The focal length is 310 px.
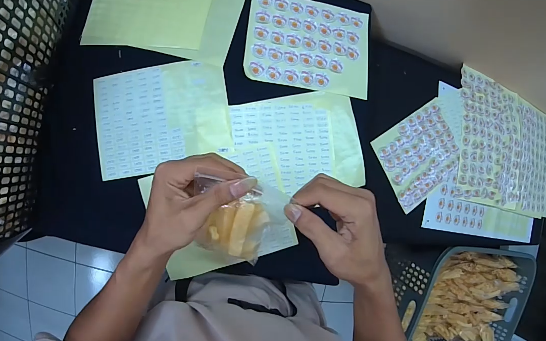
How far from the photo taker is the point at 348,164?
49.0cm

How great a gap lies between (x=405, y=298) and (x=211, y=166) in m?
0.718

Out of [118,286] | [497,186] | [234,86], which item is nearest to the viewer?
[118,286]

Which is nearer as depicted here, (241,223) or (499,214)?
(241,223)

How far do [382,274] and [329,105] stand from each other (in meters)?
0.292

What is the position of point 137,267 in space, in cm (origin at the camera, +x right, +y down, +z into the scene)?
(-13.5, 9.8, 28.1)

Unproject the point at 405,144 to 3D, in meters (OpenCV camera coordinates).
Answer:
(0.268, -0.053, 0.590)

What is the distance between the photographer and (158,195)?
10.57 inches

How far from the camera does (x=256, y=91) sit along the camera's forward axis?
0.466 metres

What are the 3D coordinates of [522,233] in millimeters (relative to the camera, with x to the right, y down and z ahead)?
(735, 176, 678)

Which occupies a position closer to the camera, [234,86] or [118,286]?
[118,286]

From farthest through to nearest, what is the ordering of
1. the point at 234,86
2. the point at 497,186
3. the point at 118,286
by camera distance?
1. the point at 497,186
2. the point at 234,86
3. the point at 118,286

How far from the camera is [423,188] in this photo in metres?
0.598

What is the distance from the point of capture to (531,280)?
2.460ft

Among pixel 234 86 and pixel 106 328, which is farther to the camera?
pixel 234 86

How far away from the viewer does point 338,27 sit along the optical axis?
0.491 m

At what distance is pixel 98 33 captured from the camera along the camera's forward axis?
0.423 m

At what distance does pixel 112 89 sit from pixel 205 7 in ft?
0.655

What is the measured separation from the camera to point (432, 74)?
2.010 feet

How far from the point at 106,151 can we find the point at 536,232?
1.114 meters

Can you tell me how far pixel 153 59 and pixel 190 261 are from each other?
0.317m

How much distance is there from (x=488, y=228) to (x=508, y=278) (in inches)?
15.86

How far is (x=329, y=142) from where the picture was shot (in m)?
0.487
